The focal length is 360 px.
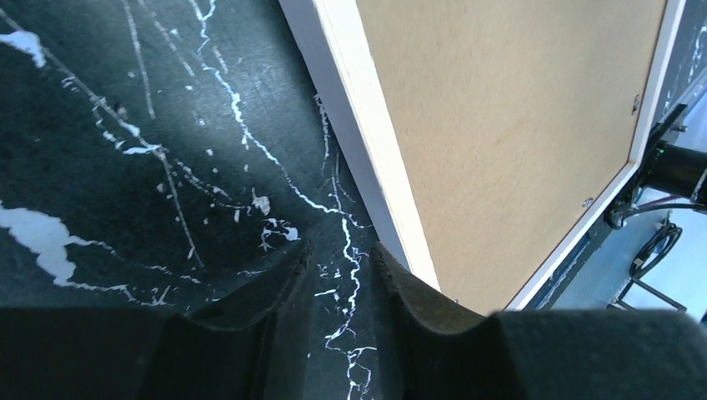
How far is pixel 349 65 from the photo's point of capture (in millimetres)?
118

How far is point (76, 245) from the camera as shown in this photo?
108mm

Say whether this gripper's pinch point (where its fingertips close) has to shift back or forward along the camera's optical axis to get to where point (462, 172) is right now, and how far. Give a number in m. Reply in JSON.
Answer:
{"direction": "forward", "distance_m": 0.061}

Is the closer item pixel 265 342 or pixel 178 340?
pixel 178 340

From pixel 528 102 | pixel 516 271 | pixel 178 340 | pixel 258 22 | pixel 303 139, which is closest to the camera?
pixel 178 340

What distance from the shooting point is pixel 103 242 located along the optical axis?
0.370 ft

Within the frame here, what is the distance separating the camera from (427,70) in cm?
16.1

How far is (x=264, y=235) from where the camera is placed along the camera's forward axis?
0.493 feet

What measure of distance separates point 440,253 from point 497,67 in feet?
0.373

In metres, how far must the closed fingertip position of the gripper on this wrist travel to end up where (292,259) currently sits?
0.036

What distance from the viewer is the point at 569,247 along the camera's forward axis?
0.378 metres

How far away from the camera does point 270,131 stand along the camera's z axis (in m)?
0.134

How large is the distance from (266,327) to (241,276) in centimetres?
8.8

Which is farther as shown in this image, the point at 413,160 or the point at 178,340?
the point at 413,160

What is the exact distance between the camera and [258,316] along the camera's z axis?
7.3 centimetres

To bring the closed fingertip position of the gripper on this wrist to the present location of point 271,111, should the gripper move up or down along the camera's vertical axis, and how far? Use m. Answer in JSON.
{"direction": "up", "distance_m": 0.051}

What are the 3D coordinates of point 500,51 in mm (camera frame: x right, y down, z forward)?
(82, -81, 191)

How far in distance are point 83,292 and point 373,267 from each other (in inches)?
3.87

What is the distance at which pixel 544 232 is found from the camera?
339 mm

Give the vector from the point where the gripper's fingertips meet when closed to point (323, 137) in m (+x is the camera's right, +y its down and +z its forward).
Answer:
(-0.007, -0.045, 0.000)

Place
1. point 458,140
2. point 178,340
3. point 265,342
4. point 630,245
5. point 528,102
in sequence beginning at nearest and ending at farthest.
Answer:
point 178,340 → point 265,342 → point 458,140 → point 528,102 → point 630,245

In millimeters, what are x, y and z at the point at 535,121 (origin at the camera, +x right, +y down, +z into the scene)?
(130, -56, 246)

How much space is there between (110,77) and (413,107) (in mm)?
116

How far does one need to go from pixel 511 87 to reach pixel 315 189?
0.137 metres

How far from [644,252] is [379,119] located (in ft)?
2.973

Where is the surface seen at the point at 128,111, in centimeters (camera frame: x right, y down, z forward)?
(-6.3, -2.7, 10.4)

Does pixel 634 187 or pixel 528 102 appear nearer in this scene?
pixel 528 102
